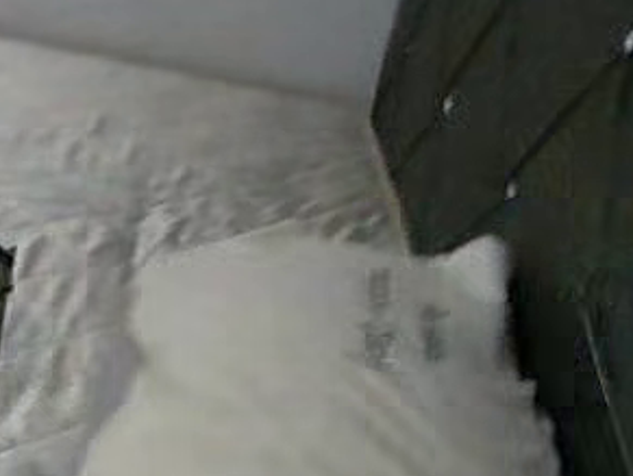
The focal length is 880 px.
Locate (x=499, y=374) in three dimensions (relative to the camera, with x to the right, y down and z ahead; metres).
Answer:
(0.121, 0.092, 0.613)

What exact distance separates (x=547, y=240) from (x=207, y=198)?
0.478 metres

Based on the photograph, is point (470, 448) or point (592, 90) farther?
point (592, 90)

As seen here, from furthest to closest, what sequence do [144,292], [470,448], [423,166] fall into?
[423,166], [144,292], [470,448]

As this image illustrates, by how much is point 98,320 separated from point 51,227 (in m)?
0.171

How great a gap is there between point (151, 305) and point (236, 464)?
0.695 feet

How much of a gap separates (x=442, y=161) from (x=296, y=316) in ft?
1.585

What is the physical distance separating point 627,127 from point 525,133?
0.175 meters

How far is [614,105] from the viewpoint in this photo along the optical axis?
0.660 metres

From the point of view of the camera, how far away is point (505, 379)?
2.015ft

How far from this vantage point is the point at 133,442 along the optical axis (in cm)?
49.3

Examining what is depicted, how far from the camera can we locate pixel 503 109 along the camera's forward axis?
0.868m

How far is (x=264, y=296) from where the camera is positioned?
615mm

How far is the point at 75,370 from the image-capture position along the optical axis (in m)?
0.741

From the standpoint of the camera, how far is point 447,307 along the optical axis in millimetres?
661

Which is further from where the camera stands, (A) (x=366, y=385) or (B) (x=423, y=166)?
(B) (x=423, y=166)

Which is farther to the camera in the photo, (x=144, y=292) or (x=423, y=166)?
(x=423, y=166)

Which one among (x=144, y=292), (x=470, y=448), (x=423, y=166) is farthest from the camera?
(x=423, y=166)

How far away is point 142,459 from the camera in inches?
18.80

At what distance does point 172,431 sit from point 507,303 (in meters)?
0.305

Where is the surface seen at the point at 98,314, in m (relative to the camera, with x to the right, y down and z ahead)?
(-0.203, 0.071, 0.818)

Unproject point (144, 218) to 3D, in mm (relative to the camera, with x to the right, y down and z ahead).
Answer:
(-195, -22, 997)

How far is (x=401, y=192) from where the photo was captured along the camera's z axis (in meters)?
1.183
